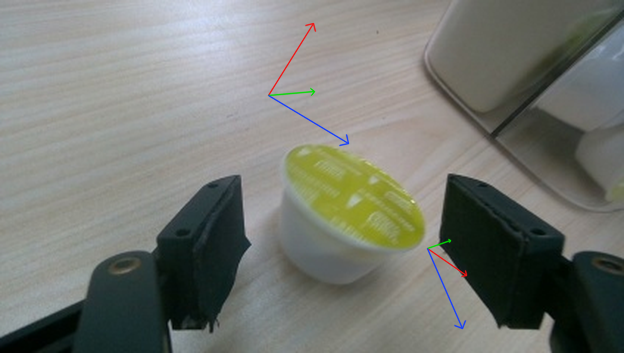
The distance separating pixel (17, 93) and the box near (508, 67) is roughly 23.7 cm.
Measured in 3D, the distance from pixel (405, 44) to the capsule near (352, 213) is 17.4 cm.
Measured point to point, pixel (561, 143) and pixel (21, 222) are 27.6 cm apart.
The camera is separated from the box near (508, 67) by 16.7 cm.
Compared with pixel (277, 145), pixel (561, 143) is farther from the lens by 4.2 cm.
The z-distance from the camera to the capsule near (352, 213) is 9.5 cm.
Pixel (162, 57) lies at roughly 16.9 cm from the camera.
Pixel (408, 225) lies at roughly 9.1 cm from the camera.
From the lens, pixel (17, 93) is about 14.0 cm away.
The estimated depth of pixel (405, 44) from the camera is 22.3 cm.
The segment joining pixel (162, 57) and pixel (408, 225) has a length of 15.3 cm.
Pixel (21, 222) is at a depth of 11.3 cm.
